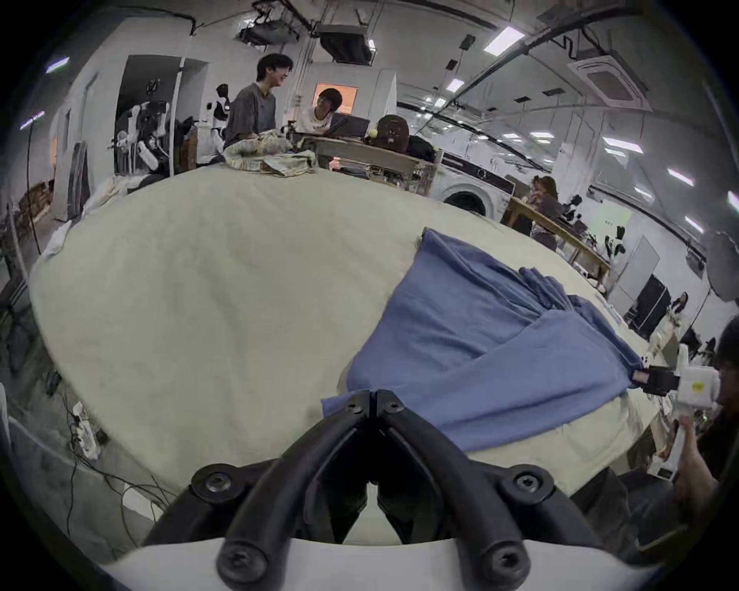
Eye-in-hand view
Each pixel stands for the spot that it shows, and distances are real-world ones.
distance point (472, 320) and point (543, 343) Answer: about 11.1 centimetres
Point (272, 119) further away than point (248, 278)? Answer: yes
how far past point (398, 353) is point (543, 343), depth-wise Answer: about 4.1 centimetres
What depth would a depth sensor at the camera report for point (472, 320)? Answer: about 23.5 centimetres
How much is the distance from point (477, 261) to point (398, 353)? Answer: about 28.7 centimetres
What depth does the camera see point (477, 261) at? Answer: about 37.6 centimetres
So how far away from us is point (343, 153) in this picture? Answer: about 133.5 centimetres
